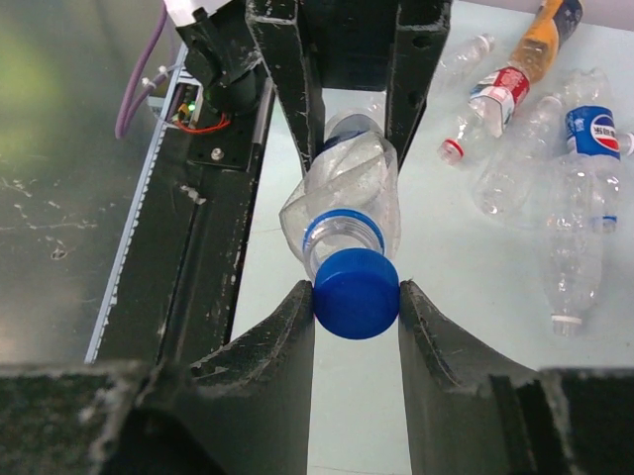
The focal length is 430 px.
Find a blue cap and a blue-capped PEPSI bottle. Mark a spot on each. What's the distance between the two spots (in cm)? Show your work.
Blue cap: pixel (357, 279), depth ≈ 13.4 cm
Blue-capped PEPSI bottle: pixel (587, 94), depth ≈ 57.6 cm
Offset across the image ≈ 37.5 cm
Depth offset = 57.6 - 13.4 = 44.2 cm
Distance = √(offset across the image² + depth offset²) = √(37.5² + 44.2²) = 58.0 cm
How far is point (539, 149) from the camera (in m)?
0.551
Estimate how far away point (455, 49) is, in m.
0.601
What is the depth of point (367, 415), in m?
0.434
